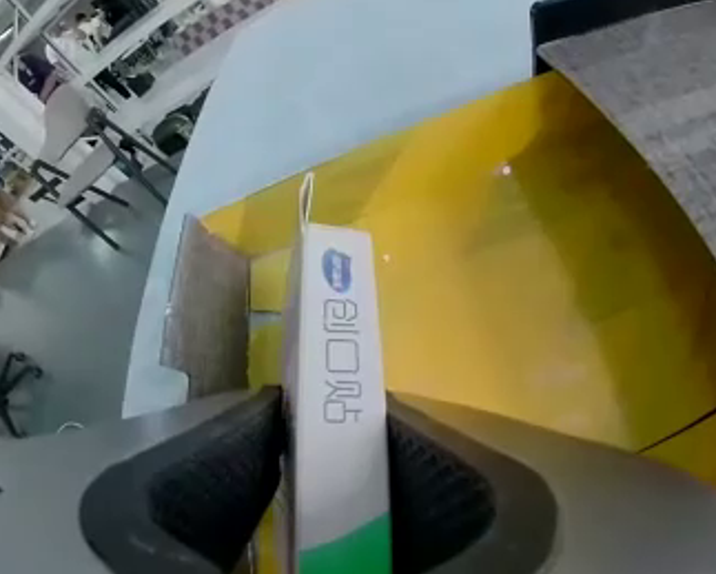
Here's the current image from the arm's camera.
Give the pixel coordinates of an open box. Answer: (x=559, y=253)
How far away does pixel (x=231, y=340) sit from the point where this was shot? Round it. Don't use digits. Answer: Eighteen centimetres
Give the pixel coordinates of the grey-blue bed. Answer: Grey-blue bed not found
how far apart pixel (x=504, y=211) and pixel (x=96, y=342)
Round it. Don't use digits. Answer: One hundred eighty-seven centimetres
